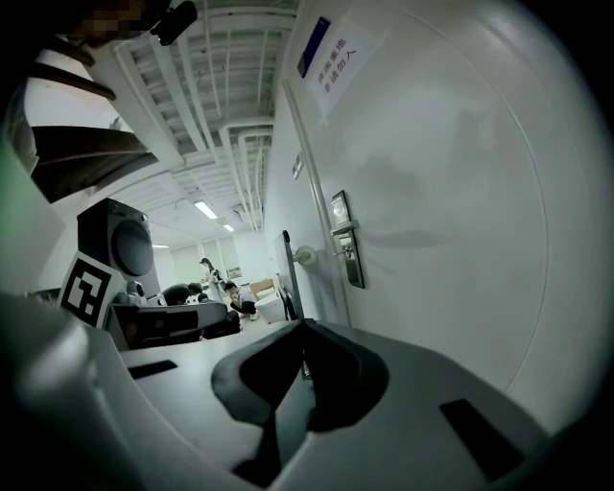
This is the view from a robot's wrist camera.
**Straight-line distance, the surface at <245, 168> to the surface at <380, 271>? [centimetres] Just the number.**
203

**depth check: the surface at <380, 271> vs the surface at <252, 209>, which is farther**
surface at <252, 209>

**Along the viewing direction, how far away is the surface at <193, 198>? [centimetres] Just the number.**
236

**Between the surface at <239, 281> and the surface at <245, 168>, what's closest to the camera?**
surface at <245, 168>

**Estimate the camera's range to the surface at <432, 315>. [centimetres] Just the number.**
23

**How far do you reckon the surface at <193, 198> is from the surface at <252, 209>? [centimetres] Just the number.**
138

